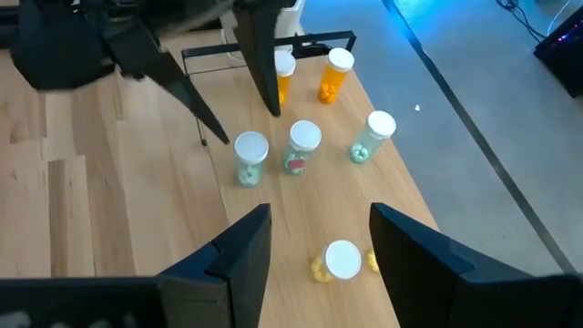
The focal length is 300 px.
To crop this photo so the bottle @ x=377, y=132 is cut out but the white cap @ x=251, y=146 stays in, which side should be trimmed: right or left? right
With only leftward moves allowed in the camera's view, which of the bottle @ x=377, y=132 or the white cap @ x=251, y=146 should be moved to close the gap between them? the bottle
